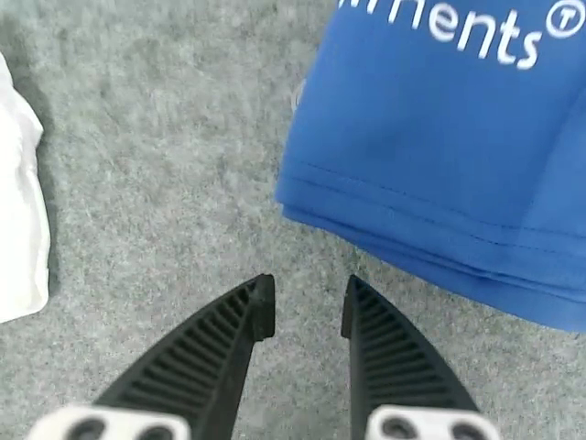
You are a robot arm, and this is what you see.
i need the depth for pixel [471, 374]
Estimated at 21.5 cm.

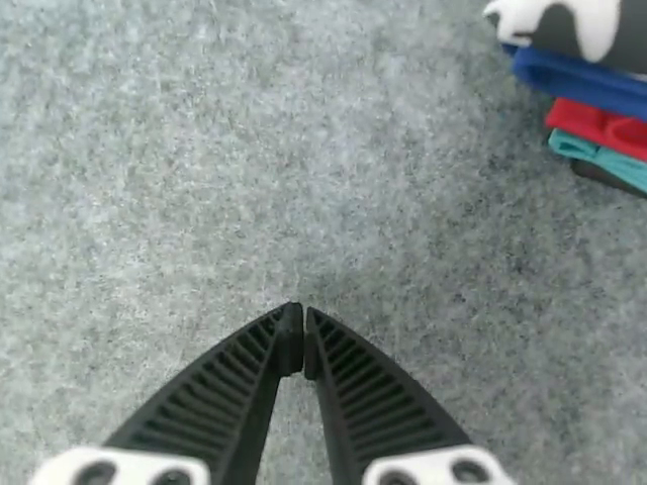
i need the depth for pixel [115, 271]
Estimated at 14.2 cm.

